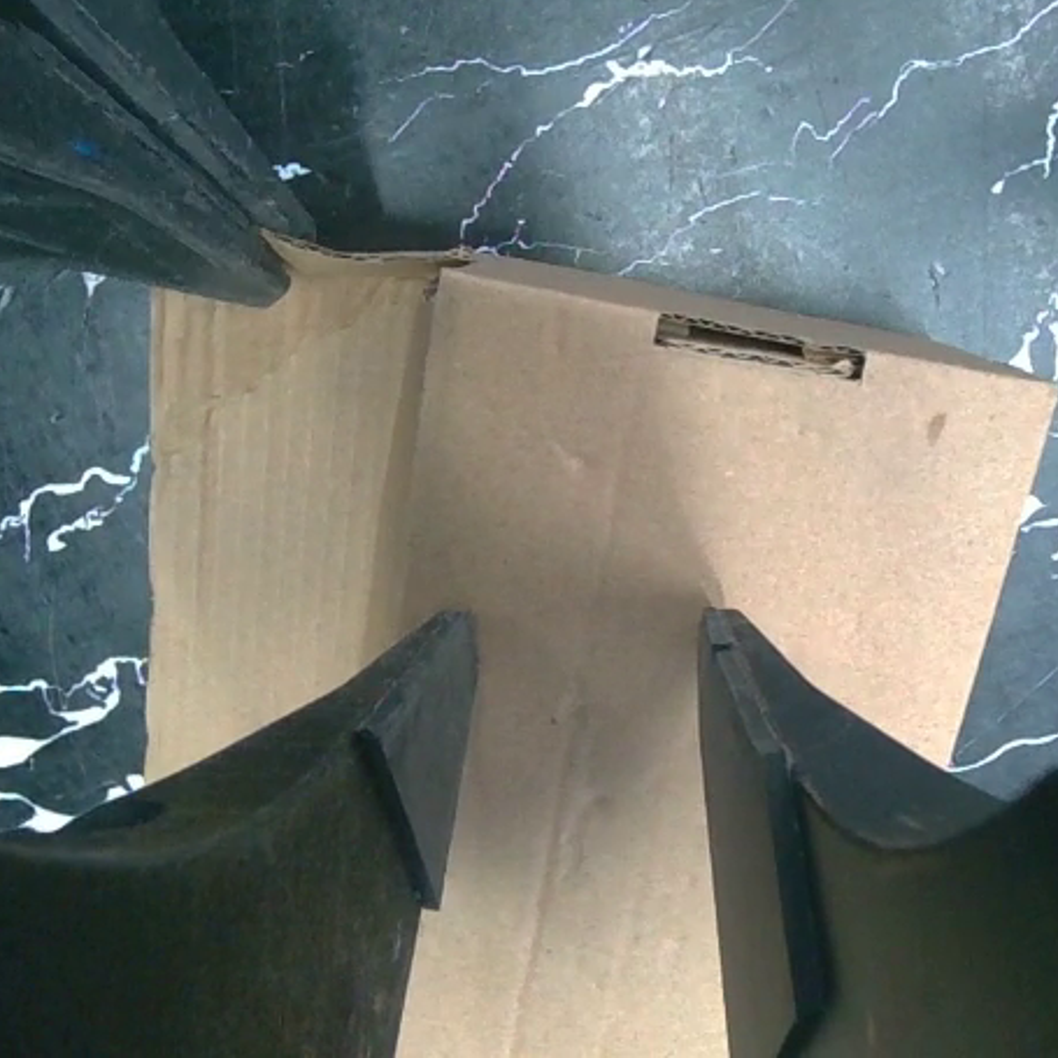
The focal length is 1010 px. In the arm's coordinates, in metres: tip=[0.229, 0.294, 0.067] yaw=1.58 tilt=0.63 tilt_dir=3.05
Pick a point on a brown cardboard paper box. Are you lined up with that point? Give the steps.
Brown cardboard paper box: at (566, 452)
Spot straight below the gripper: (578, 626)
Gap right in the picture: about -0.002 m
Gap up in the picture: about 0.027 m
Picture right, in the arm's axes = (cos(yaw), sin(yaw)) = (cos(1.58), sin(1.58)) = (-0.009, 1.000)
Picture up, in the arm's axes = (-sin(yaw), cos(yaw)) = (-1.000, -0.009)
Move = gap right * picture right + gap up * picture up = -0.002 * (-0.009, 1.000) + 0.027 * (-1.000, -0.009) = (-0.027, -0.002) m
Target = tip + move = (0.229, 0.294) + (-0.027, -0.002) = (0.202, 0.292) m
Distance to move = sqrt((-0.027)^2 + (-0.002)^2) = 0.027 m
Lined up (within 0.02 m)? 0.027 >= 0.02, so no
